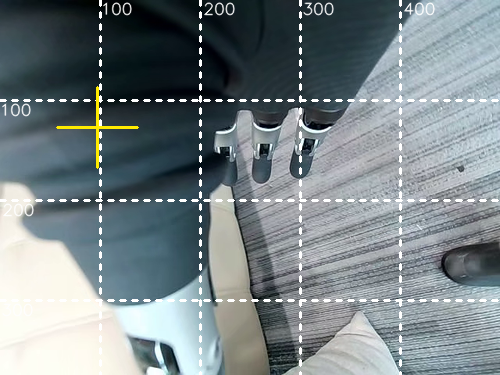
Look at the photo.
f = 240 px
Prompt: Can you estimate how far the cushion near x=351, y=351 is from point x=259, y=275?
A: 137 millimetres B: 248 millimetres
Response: B

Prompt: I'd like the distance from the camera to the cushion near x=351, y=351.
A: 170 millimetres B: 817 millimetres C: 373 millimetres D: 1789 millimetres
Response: C

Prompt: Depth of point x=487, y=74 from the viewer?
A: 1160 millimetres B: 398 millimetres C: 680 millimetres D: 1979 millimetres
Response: B

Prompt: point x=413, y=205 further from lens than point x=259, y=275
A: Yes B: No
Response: B

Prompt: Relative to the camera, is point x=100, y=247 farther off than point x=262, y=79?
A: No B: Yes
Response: A

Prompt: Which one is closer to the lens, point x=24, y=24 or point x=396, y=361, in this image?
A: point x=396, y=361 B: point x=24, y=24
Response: B

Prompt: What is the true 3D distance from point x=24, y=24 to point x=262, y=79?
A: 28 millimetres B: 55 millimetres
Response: B

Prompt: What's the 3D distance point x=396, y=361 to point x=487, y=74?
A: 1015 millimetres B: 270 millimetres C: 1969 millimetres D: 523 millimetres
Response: D

